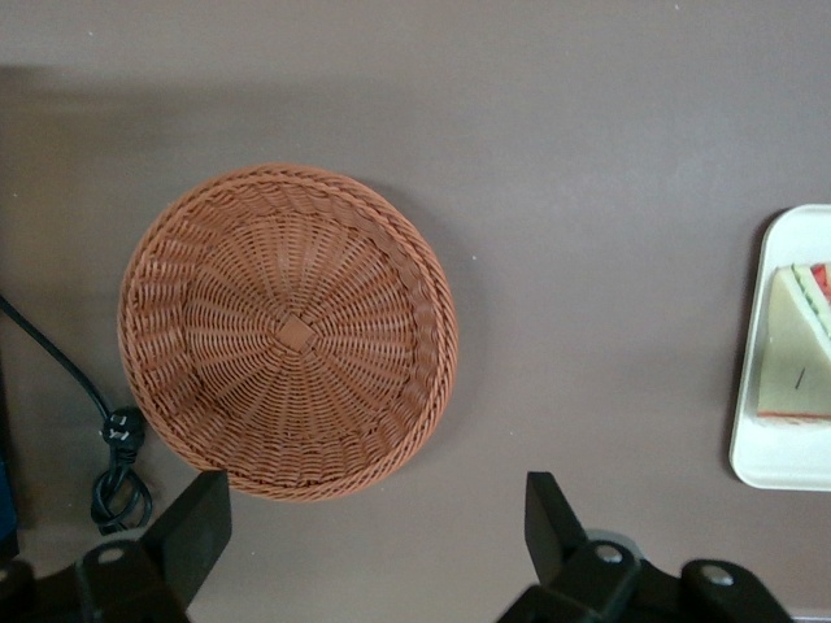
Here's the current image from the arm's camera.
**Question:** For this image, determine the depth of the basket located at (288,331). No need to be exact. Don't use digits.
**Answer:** forty-six centimetres

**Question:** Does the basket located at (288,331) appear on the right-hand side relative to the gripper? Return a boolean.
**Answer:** false

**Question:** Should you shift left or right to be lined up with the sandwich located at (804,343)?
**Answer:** right

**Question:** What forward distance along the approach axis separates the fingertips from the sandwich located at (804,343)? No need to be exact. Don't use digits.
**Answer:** twenty-five centimetres

